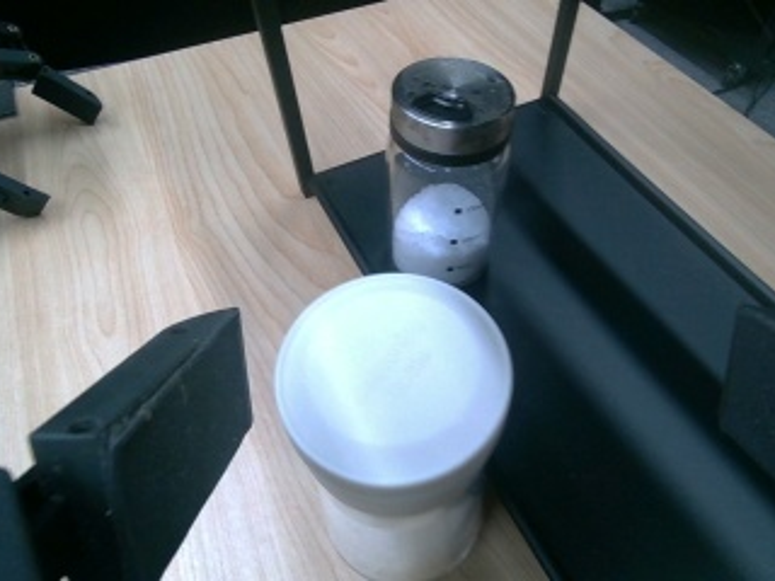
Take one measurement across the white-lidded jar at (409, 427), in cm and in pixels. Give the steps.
Physical size ≈ 5.1 cm
Endpoints: (284, 427), (502, 427)
Apparent size = 502 − 284 = 218 px
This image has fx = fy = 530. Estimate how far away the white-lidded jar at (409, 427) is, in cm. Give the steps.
Distance = focal length × physical size ÷ apparent size = 530 × 5.1 ÷ 218 = 12.4 cm
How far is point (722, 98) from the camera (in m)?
1.57
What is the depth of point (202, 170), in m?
0.37
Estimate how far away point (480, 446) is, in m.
0.12
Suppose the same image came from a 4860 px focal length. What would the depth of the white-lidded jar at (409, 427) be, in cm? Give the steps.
Distance = focal length × physical size ÷ apparent size = 4860 × 5.1 ÷ 218 = 113.7 cm
